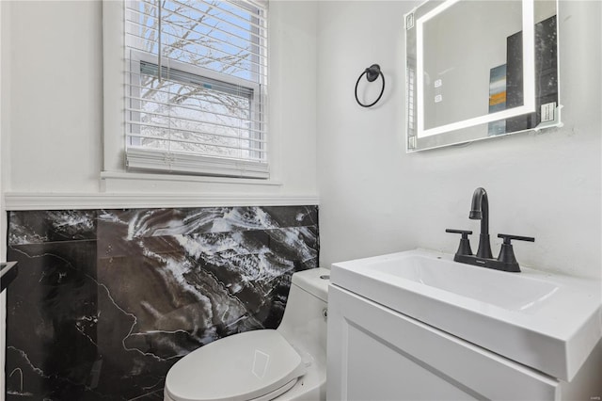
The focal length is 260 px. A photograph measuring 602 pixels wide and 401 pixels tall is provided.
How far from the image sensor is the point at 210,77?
1.27 m

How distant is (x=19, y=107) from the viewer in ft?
2.93

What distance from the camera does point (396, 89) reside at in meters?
1.09

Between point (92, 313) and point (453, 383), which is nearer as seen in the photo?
point (453, 383)

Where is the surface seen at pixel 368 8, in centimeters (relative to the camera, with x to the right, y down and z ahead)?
(31, -90, 122)

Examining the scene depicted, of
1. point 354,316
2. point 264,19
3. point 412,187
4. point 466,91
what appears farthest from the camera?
point 264,19

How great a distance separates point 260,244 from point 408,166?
0.79m

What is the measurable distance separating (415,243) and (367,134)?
54 centimetres

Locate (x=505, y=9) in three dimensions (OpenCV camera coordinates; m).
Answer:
(0.61, -0.57, 0.77)

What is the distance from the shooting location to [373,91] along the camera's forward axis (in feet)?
3.92

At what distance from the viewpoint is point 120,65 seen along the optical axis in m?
1.04

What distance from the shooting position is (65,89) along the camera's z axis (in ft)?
3.15

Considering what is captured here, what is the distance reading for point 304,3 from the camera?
1511 mm

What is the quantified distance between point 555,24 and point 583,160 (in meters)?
0.36

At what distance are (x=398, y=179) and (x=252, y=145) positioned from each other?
0.77 m

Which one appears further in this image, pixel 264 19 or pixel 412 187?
pixel 264 19

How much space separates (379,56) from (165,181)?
1.09 meters

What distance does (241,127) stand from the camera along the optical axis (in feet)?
4.39

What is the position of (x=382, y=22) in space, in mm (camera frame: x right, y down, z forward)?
(360, -790, 1152)

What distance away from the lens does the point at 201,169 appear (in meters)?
1.19

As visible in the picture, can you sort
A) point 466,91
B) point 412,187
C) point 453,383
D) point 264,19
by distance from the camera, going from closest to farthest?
point 453,383 → point 466,91 → point 412,187 → point 264,19

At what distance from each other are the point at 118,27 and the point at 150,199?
69 cm
